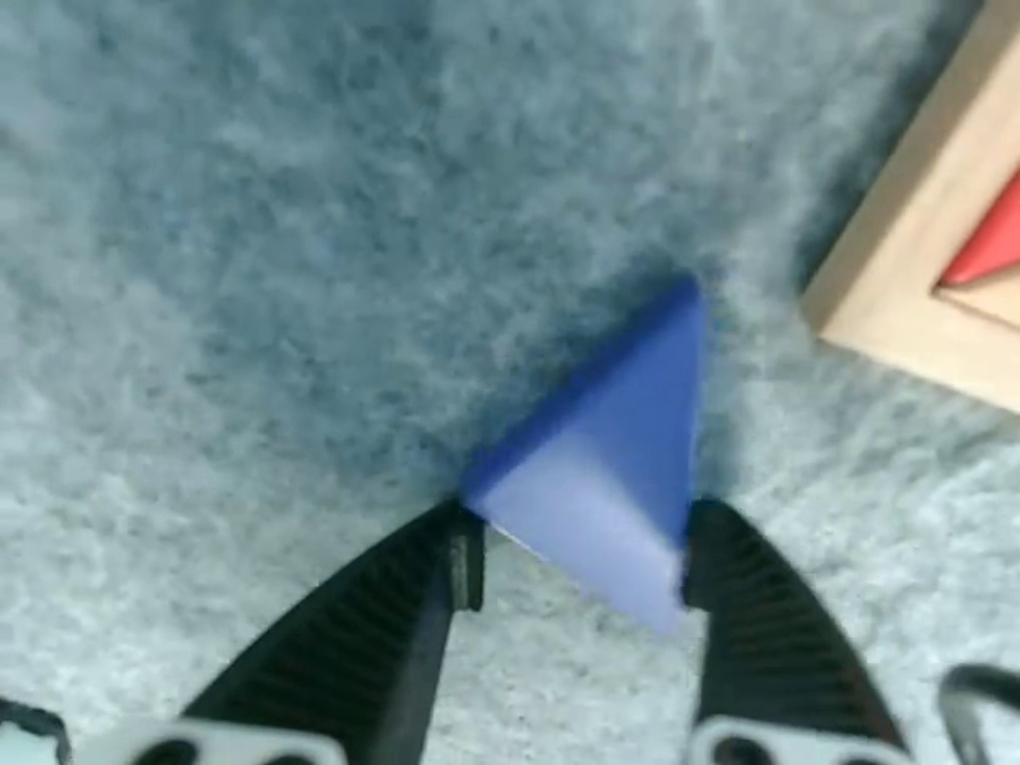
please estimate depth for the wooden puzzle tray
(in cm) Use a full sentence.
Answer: Looking through the camera, the wooden puzzle tray is about 8.7 cm away.
